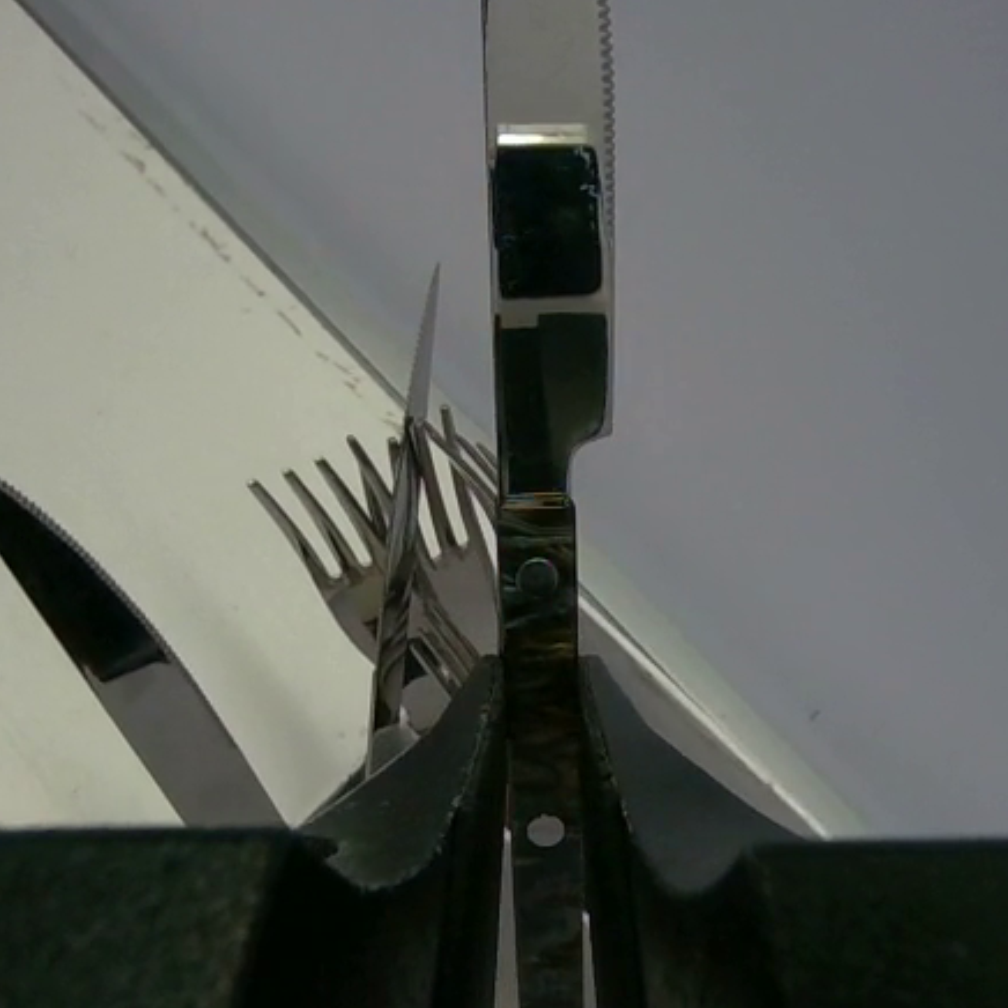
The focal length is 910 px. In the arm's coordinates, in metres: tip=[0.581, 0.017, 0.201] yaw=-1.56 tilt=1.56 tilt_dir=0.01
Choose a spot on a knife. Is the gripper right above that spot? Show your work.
Knife: at (72, 611)
Where the gripper would land: (544, 657)
Gap right in the picture: about -0.081 m
Gap up in the picture: about 0.016 m
Picture right, in the arm's axes = (cos(yaw), sin(yaw)) = (cos(-1.56), sin(-1.56)) = (0.011, -1.000)
Picture up, in the arm's axes = (-sin(yaw), cos(yaw)) = (1.000, 0.011)
Move = gap right * picture right + gap up * picture up = -0.081 * (0.011, -1.000) + 0.016 * (1.000, 0.011) = (0.015, 0.081) m
New position = tip + move = (0.581, 0.017) + (0.015, 0.081) = (0.596, 0.098) m
Distance to move = sqrt(0.015^2 + 0.081^2) = 0.082 m
Lined up (within 0.02 m)? 0.082 >= 0.02, so no
